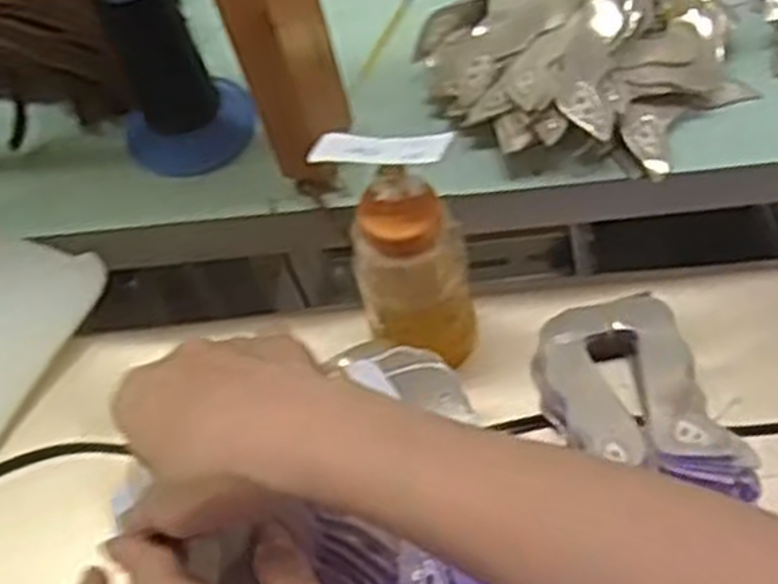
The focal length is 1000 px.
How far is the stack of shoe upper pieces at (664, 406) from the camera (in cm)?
45.5
